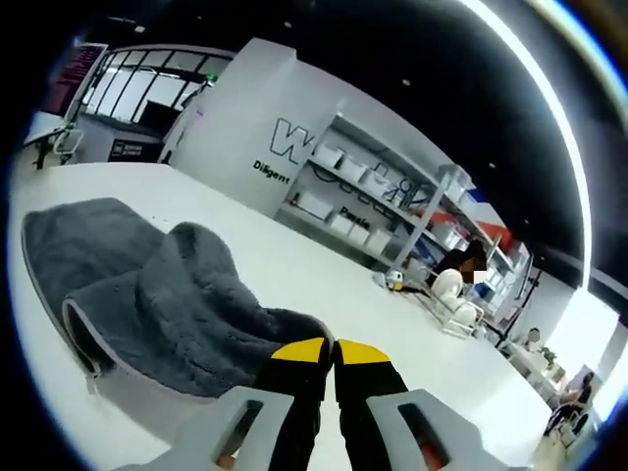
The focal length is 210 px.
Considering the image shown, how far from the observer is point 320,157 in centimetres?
210.1

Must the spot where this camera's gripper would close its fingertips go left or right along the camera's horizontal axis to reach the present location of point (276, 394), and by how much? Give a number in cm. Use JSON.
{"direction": "left", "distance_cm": 2.9}

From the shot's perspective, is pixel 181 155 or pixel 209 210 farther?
pixel 181 155

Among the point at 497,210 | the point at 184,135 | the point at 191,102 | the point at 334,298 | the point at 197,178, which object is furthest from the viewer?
the point at 497,210

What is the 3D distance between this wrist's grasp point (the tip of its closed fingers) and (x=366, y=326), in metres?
0.417

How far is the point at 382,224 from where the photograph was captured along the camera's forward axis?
2885 mm

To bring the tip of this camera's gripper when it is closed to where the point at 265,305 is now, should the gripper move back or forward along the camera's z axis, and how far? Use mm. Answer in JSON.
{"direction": "forward", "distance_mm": 240}

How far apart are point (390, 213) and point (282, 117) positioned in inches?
78.33

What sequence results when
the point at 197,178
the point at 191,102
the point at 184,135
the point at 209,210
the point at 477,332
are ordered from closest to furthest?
the point at 209,210 < the point at 477,332 < the point at 191,102 < the point at 184,135 < the point at 197,178

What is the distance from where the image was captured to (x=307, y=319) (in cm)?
13.7

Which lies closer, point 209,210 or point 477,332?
point 209,210

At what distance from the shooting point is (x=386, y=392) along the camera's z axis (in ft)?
0.204

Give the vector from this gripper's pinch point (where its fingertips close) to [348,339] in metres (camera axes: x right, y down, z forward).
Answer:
(0.036, 0.145, 0.281)

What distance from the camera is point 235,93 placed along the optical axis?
195.5cm

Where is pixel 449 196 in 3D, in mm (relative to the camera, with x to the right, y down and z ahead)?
(1572, -613, 2267)

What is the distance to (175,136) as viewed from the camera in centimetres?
169.6

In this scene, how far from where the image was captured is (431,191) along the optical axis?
2638mm

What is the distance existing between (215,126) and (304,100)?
47.61 inches

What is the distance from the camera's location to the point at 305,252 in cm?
81.3

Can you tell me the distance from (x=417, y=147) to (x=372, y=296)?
2.741 metres

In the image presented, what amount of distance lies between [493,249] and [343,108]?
3.168m

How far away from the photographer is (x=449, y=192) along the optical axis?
7.456 ft

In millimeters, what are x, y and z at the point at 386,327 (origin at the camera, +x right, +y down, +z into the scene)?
(173, 240, 554)

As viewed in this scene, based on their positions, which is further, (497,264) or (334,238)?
(497,264)

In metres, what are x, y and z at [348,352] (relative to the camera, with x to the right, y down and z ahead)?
(0.011, 0.055, 0.095)

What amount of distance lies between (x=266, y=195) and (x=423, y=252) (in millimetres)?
2510

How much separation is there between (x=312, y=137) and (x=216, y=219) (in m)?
2.235
